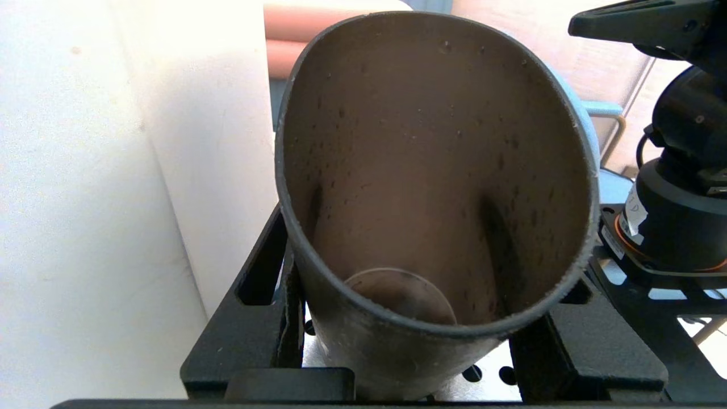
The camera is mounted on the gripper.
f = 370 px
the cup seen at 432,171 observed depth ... 14.1 centimeters
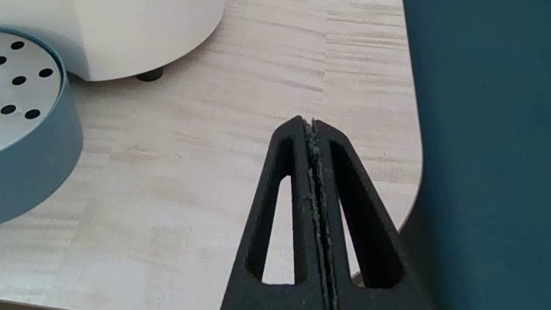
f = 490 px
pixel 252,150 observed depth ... 31.8 centimeters
